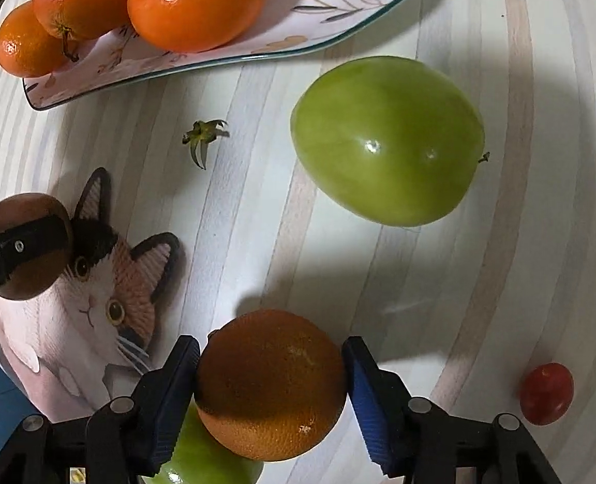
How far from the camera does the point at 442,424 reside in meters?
0.066

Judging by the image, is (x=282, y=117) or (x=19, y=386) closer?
(x=282, y=117)

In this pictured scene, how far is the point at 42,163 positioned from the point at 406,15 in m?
0.253

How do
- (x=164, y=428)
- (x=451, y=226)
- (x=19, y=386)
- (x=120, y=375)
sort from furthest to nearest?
(x=19, y=386), (x=120, y=375), (x=451, y=226), (x=164, y=428)

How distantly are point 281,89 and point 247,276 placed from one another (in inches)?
3.35

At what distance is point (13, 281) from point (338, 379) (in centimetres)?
16.6

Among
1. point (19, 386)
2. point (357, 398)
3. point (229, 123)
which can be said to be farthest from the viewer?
point (19, 386)

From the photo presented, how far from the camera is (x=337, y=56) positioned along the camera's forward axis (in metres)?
0.124

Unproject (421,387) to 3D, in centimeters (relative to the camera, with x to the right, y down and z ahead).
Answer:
(5.4, 6.1, 11.9)

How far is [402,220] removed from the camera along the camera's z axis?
89 millimetres

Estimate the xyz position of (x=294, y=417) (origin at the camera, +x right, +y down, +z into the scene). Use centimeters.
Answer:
(0.0, 5.1, 8.4)

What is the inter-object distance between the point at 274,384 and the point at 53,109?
0.246 metres

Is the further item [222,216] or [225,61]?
[222,216]

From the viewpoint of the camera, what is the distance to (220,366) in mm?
90

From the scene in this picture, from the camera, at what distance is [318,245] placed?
129mm

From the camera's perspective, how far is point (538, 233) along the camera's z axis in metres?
0.106

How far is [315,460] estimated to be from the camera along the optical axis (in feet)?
0.427

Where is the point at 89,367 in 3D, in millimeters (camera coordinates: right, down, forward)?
(-137, 83, 167)

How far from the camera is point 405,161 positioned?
75mm

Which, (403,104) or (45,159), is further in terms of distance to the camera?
(45,159)

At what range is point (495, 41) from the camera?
0.346 feet

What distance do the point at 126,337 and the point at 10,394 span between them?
0.659m

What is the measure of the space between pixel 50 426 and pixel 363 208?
10.8cm
